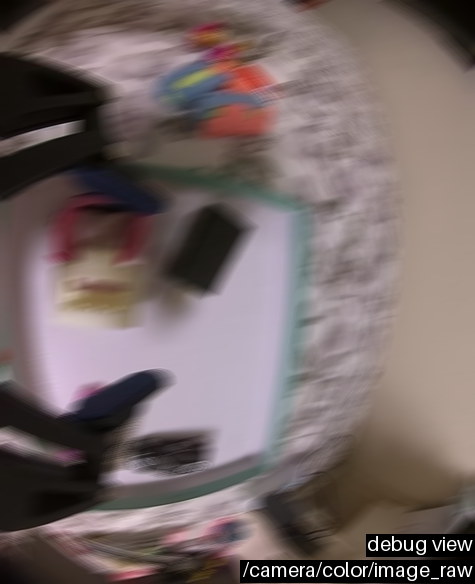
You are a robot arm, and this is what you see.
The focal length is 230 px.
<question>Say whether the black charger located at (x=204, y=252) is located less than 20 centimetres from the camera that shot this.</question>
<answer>yes</answer>
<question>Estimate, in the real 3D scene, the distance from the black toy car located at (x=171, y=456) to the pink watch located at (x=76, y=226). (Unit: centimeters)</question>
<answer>approx. 18.9 centimetres</answer>
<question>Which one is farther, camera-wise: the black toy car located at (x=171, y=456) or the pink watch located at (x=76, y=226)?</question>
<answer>the black toy car</answer>
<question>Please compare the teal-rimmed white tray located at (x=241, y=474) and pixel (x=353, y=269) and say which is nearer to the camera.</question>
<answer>the teal-rimmed white tray located at (x=241, y=474)</answer>
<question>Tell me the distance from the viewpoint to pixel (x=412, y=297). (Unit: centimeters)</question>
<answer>approx. 32.7 centimetres</answer>
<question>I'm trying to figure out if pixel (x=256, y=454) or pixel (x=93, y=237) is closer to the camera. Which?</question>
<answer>pixel (x=93, y=237)</answer>
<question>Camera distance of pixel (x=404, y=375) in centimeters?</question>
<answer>approx. 32.7 centimetres</answer>
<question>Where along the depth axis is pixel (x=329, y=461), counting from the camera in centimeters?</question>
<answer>approx. 34.7 centimetres</answer>
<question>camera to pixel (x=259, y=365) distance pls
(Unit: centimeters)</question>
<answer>approx. 20.2 centimetres</answer>
